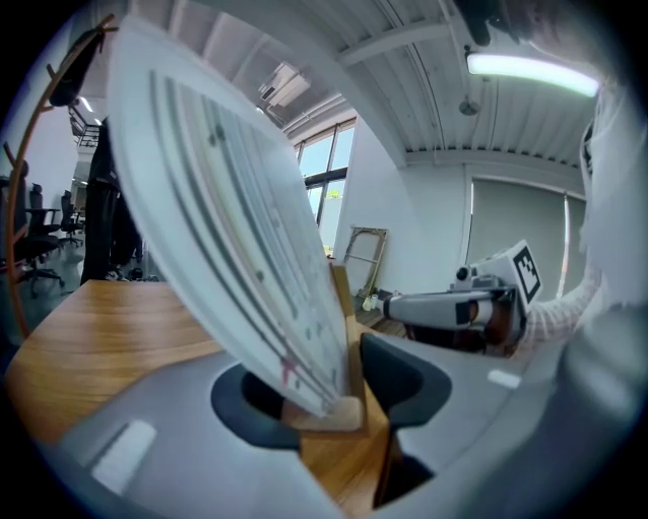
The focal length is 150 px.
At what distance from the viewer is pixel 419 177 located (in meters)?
2.131

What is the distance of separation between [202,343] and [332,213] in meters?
3.763

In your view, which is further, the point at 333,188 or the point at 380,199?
the point at 333,188

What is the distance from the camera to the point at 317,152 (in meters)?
4.279

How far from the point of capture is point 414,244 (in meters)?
2.205

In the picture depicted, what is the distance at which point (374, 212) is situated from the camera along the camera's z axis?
269.6 cm

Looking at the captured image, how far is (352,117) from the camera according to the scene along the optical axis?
3.383 metres

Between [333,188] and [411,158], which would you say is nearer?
[411,158]

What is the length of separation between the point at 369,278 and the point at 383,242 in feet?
2.173

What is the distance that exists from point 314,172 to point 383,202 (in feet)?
8.920

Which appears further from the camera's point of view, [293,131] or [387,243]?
[293,131]

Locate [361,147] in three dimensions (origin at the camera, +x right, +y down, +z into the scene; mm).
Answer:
(811, -2480, 2900)

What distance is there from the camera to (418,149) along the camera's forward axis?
201.5cm

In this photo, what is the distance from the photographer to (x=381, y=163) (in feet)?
8.509

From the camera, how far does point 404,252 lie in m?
2.302

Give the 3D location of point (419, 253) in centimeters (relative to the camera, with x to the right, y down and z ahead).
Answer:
(148.9, -9.5, 214.6)

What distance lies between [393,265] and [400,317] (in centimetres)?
252.5

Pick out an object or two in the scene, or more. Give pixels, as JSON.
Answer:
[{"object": "card", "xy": [234, 222]}]
